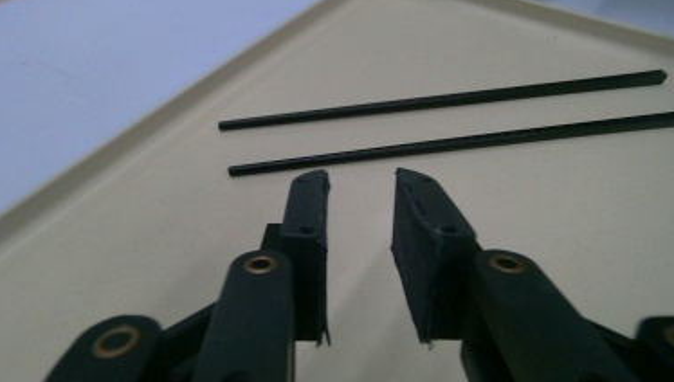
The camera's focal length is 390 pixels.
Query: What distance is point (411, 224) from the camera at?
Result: The depth is 8.9 centimetres.
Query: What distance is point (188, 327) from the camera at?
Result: The depth is 6.8 centimetres.
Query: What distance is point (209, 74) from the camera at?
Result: The depth is 21.5 centimetres.
